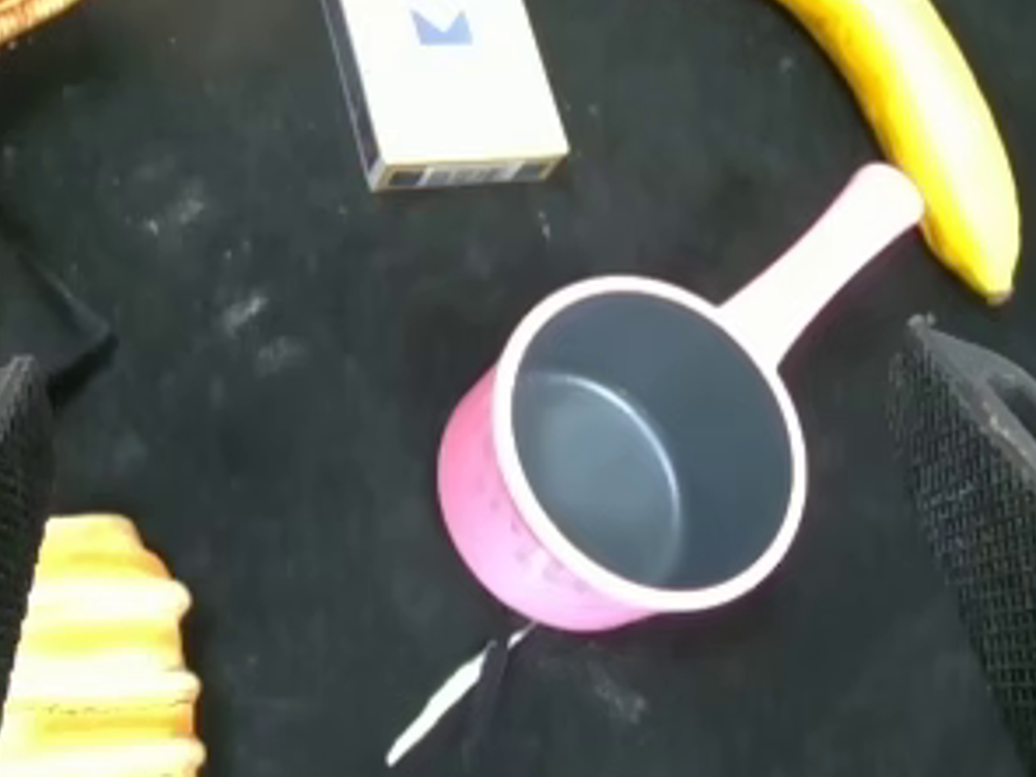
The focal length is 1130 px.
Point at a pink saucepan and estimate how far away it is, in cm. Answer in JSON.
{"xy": [621, 456], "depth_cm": 33.6}
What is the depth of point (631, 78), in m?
0.389
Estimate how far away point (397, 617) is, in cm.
30.2
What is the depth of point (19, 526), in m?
0.111
